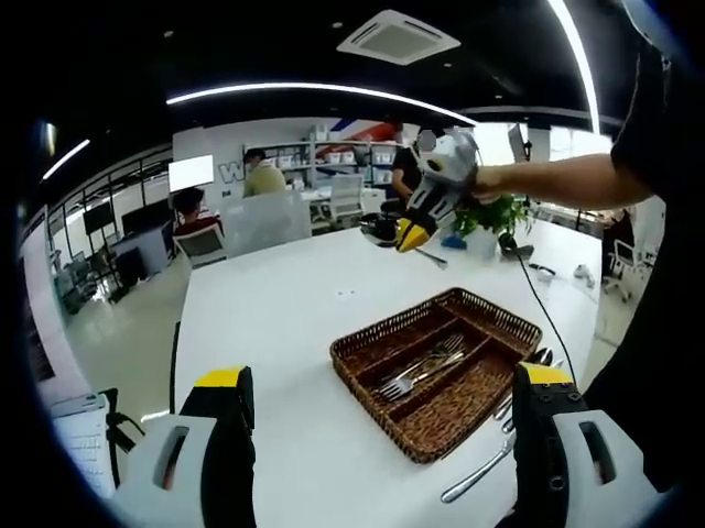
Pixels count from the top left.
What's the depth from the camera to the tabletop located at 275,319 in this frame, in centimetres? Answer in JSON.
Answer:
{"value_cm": 52.6}
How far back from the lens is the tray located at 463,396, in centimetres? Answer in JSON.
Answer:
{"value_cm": 31.9}
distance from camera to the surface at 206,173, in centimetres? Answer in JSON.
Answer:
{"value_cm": 201.8}
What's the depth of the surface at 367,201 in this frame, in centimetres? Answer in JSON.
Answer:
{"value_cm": 296.4}
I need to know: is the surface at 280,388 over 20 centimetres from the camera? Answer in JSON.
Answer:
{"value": true}
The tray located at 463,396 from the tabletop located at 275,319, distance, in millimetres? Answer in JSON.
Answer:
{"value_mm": 445}
